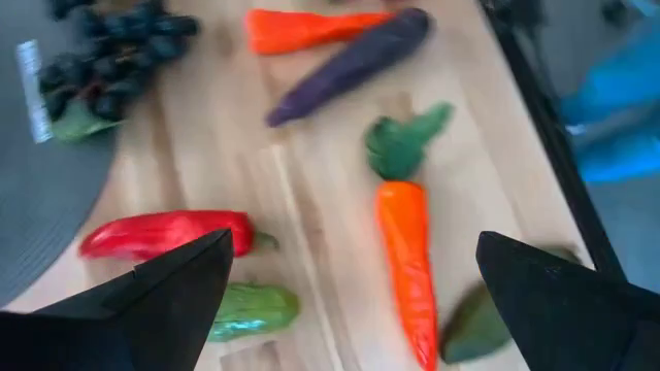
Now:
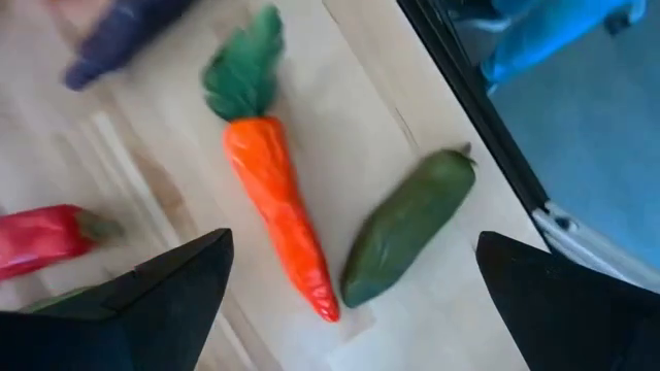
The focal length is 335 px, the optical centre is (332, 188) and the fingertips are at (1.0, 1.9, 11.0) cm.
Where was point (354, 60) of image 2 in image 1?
[484, 152]
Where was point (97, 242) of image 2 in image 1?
[253, 249]
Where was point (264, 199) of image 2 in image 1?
[399, 249]
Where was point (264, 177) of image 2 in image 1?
[405, 232]
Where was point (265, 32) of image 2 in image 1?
[436, 120]
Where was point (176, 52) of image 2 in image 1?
[345, 113]
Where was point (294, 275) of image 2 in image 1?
[405, 319]
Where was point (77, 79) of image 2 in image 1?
[275, 120]
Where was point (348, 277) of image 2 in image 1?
[451, 334]
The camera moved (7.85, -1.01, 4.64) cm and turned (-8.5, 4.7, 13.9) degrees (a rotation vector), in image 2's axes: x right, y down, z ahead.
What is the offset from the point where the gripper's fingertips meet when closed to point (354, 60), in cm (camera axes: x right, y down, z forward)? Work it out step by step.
Match in image 1: (484, 152)
Lens distortion: small
Corrected for the turn = (484, 152) rotated by (8.5, -4.7, -13.9) degrees = (438, 70)
Shift in x = 438 - 354 = 84 px
Pixels from centre = 438 - 332 = 106 px
Depth = (focal length × move right - pixels from centre × move ahead) / shift = (335 × 7.85 - 106 × 4.64) / 84 = (2629.75 - 491.84) / 84 = 2137.91 / 84 = 25.5 cm
Right of the camera = (x - centre x) × depth / focal length = (354 - 332) × 25.5 / 335 = 1.7 cm
Down from the camera = (y - centre y) × depth / focal length = (60 - 188) × 25.5 / 335 = -9.7 cm
Offset = (right, down, depth) - fingertips = (1.7, -9.7, 25.5) - (1.0, 1.9, 11.0) = (0.7, -11.6, 14.5) cm
Between the fingers? no
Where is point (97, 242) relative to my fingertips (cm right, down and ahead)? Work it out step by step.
Match in image 1: (253, 249)
Lens distortion: small
Corrected for the turn = (253, 249) rotated by (8.5, -4.7, -13.9) degrees = (237, 220)
Shift in x = 237 - 97 = 140 px
Pixels from centre = 237 - 332 = -95 px
Depth = (focal length × move right - pixels from centre × move ahead) / shift = (335 × 7.85 - (-95) × 4.64) / 140 = (2629.75 - (-440.8)) / 140 = 3070.55 / 140 = 21.9 cm
Right of the camera ≈ -15.5 cm
Down from the camera ≈ 3.6 cm
Offset = (right, down, depth) - fingertips = (-15.5, 3.6, 21.9) - (1.0, 1.9, 11.0) = (-16.5, 1.7, 10.9) cm
Between the fingers? no
